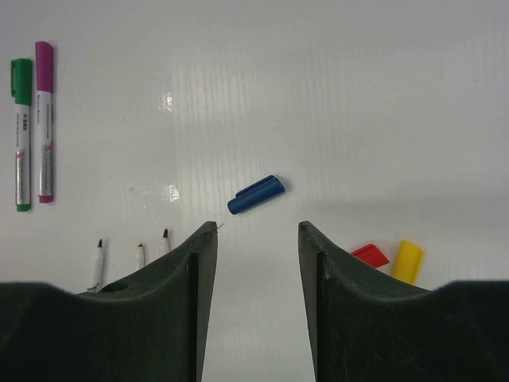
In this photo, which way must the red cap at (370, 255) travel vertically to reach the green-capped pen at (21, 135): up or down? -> Up.
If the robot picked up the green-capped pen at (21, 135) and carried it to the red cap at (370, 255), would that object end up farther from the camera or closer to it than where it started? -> Closer.
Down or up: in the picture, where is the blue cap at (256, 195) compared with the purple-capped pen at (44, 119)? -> Down.
